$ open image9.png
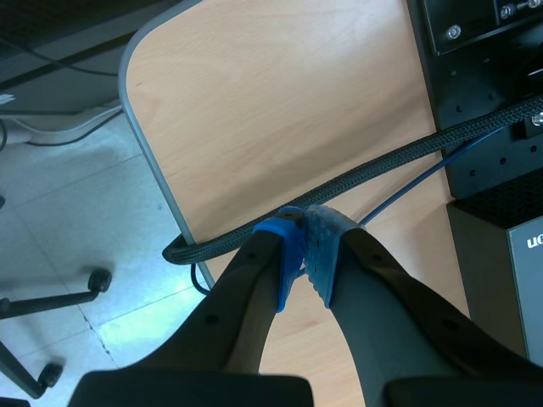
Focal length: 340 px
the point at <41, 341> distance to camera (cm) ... 103.2
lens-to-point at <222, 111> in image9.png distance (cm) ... 27.0
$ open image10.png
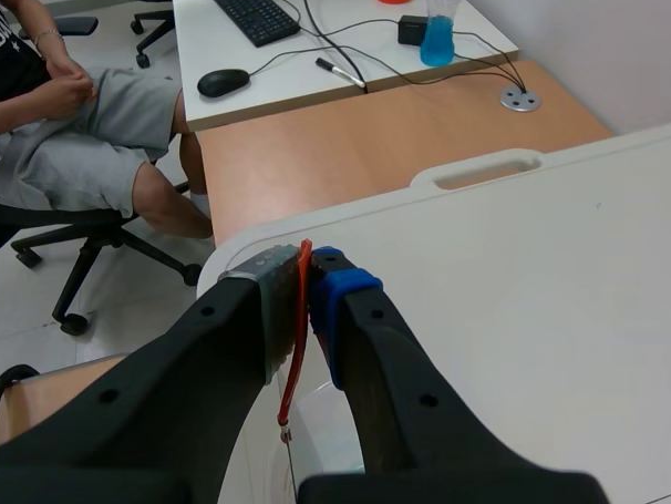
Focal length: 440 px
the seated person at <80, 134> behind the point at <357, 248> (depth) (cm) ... 66.4
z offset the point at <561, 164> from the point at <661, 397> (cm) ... 12.0
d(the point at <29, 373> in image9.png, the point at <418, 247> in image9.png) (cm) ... 113.7
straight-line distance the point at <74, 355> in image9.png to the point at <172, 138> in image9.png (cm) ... 109.7
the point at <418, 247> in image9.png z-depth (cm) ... 31.9
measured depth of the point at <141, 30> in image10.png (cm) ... 238.1
